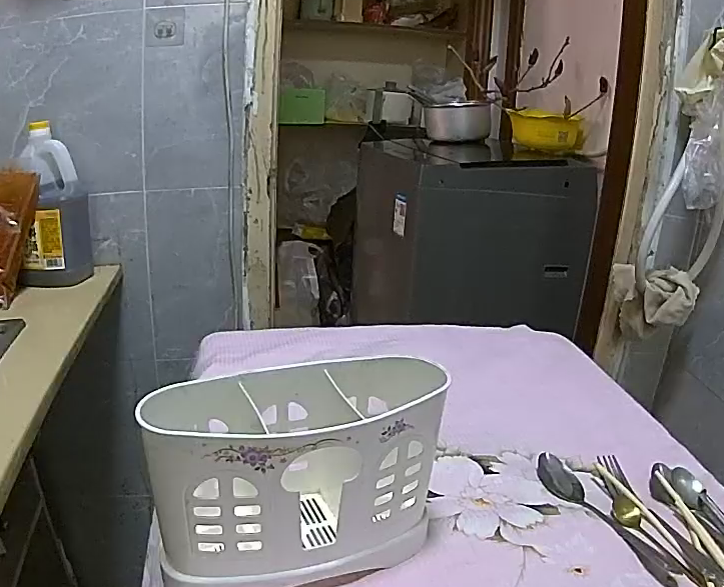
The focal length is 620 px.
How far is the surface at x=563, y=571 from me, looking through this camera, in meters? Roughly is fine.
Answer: 0.38 meters
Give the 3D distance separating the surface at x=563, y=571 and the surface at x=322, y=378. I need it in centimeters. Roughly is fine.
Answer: 21 centimeters
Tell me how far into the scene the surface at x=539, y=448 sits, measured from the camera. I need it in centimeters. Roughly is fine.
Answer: 54 centimeters
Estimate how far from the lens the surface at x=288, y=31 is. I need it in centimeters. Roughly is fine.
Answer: 213 centimeters
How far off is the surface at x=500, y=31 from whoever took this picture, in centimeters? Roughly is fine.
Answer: 207 centimeters
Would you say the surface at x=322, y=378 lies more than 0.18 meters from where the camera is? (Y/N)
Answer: Y
